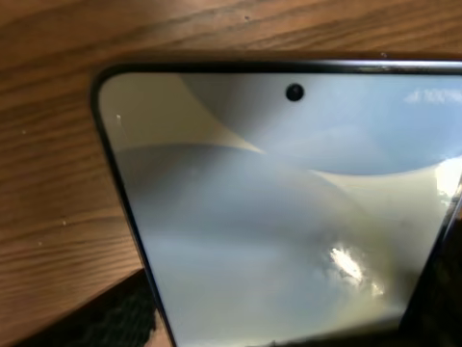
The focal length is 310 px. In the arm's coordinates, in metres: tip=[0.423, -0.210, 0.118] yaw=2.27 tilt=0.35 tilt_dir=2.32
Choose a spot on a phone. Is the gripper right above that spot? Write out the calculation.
Phone: at (293, 165)
Spot straight below the gripper: (273, 284)
Gap right in the picture ≈ 0.001 m
Gap up in the picture ≈ 0.043 m
Picture right, in the arm's axes = (cos(yaw), sin(yaw)) = (cos(2.27), sin(2.27)) = (-0.644, 0.765)
Picture up, in the arm's axes = (-sin(yaw), cos(yaw)) = (-0.765, -0.644)
Move = gap right × picture right + gap up × picture up = 0.001 × (-0.644, 0.765) + 0.043 × (-0.765, -0.644) = (-0.034, -0.027) m
Goal = tip + move = (0.423, -0.210) + (-0.034, -0.027) = (0.389, -0.237) m
Length of the move = √((-0.034)² + (-0.027)²) = 0.043 m
Lined up (within 0.02 m)? 0.043 ≥ 0.02, so no
